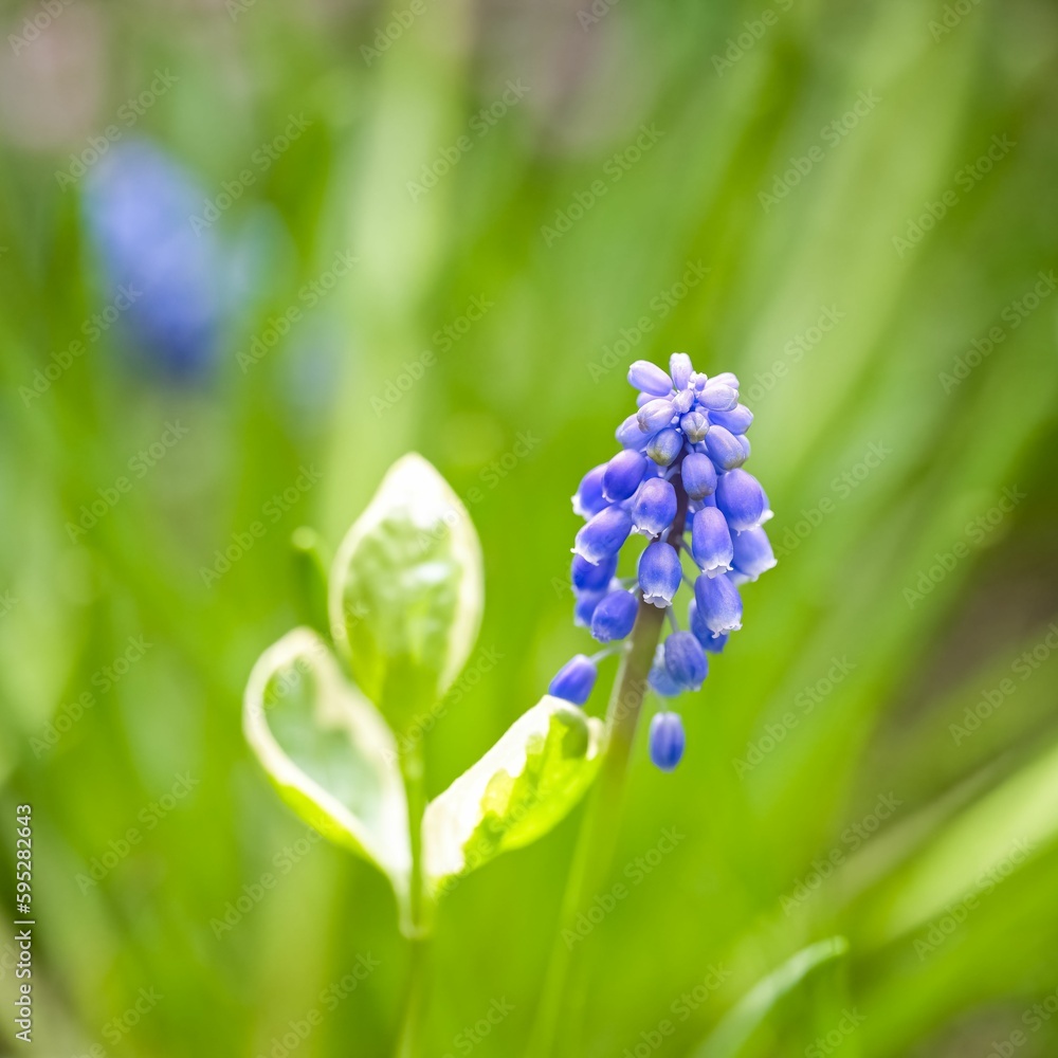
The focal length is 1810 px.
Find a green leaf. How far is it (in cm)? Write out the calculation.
Location: (329, 753)
Endpoints: (270, 648), (405, 908)
Span in pixels = √((405 - 270)² + (908 - 648)²) = 293 px
True span ≈ 3.2 cm
Depth = focal length × true span / span in pixels = 1810 × 3.2 / 293 = 19.8 cm
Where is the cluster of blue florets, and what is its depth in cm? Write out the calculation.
Location: (676, 524)
Endpoints: (654, 762), (689, 359)
Span in pixels = √((689 - 654)² + (762 - 359)²) = 405 px
True span ≈ 3.7 cm
Depth = focal length × true span / span in pixels = 1810 × 3.7 / 405 = 16.5 cm
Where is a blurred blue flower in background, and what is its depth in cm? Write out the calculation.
Location: (160, 258)
Endpoints: (122, 144), (200, 377)
Span in pixels = √((200 - 122)² + (377 - 144)²) = 246 px
True span ≈ 4.5 cm
Depth = focal length × true span / span in pixels = 1810 × 4.5 / 246 = 33.1 cm
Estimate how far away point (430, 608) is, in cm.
18.2
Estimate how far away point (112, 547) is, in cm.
23.3
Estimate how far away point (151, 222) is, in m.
0.33
